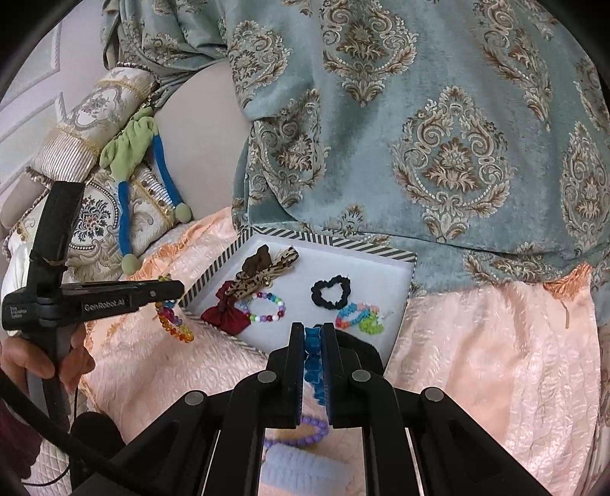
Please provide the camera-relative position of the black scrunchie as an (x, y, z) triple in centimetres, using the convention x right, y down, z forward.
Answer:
1.4, 3.2, 35.4
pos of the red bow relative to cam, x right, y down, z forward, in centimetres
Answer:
-12.8, 6.9, 33.9
